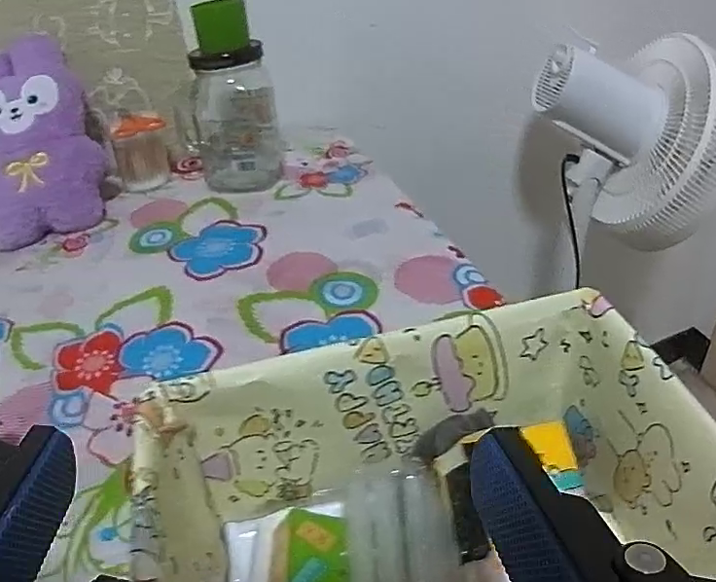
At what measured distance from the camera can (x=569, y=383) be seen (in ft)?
0.873

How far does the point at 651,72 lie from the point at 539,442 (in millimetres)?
659

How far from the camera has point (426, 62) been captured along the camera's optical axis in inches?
28.80

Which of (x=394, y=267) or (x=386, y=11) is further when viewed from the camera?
(x=386, y=11)

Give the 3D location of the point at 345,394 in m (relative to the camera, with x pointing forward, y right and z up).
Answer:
(0.235, -0.004, -0.041)

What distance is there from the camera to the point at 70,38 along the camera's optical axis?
1.864 feet

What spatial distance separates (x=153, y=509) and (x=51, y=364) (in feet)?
0.843

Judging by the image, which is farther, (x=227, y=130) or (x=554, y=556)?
(x=227, y=130)

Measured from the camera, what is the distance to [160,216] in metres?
0.554

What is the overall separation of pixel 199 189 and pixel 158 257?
0.134m

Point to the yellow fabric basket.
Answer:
(681, 432)

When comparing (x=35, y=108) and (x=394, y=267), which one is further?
(x=35, y=108)

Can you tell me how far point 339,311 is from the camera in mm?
414

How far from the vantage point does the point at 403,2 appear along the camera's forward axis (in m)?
0.678

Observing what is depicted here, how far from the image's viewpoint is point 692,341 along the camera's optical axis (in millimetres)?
1326

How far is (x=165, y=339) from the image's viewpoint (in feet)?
1.304

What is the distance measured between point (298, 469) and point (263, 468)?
1.5 centimetres

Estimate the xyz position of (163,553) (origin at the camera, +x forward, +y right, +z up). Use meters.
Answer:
(0.162, -0.056, -0.080)
